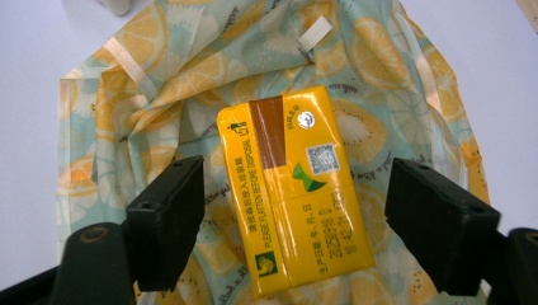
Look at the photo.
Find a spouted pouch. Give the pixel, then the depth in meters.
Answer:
This image doesn't seem to have a spouted pouch in it.
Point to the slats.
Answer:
The camera can't see the slats from here.
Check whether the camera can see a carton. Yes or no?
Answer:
yes
